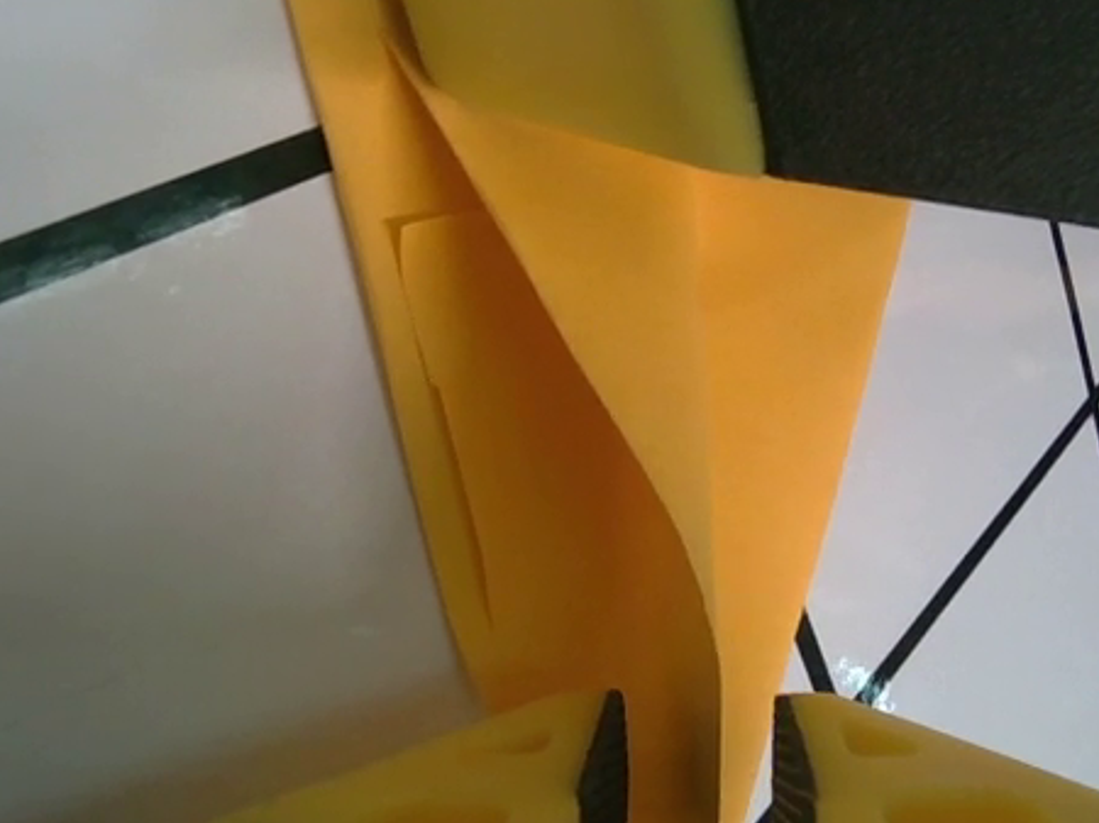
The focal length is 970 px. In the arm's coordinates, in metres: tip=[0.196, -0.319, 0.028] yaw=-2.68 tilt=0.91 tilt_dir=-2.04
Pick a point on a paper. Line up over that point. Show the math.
Paper: at (645, 355)
Going straight down, the gripper lands at: (606, 706)
Error right in the picture: about 0.002 m
Error up in the picture: about 0.038 m
Picture right, in the arm's axes = (cos(yaw), sin(yaw)) = (cos(-2.68), sin(-2.68)) = (-0.895, -0.445)
Picture up, in the arm's axes = (-sin(yaw), cos(yaw)) = (0.445, -0.895)
Move = error right * picture right + error up * picture up = 0.002 * (-0.895, -0.445) + 0.038 * (0.445, -0.895) = (0.015, -0.035) m
New position = tip + move = (0.196, -0.319) + (0.015, -0.035) = (0.211, -0.354) m
Distance to move = sqrt(0.015^2 + (-0.035)^2) = 0.038 m
Lined up already (within 0.02 m)? 0.038 >= 0.02, so no
